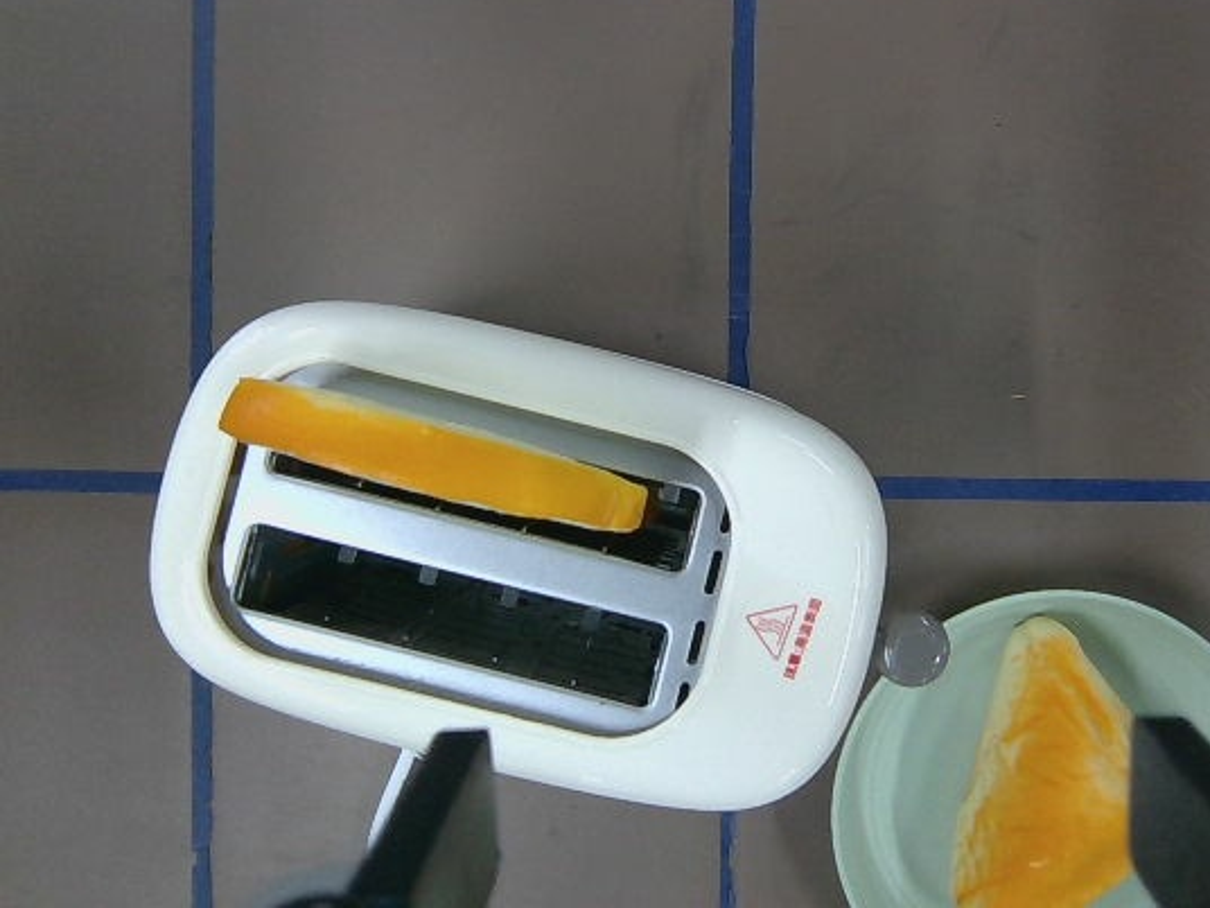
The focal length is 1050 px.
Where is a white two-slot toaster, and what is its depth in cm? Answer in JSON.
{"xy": [673, 660], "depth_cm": 31.7}
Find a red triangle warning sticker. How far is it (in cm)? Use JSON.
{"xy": [770, 624], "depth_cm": 31.3}
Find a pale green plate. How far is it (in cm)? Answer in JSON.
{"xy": [906, 762], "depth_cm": 47.9}
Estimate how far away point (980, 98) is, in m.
0.47
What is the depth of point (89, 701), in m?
0.49
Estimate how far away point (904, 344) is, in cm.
47.8
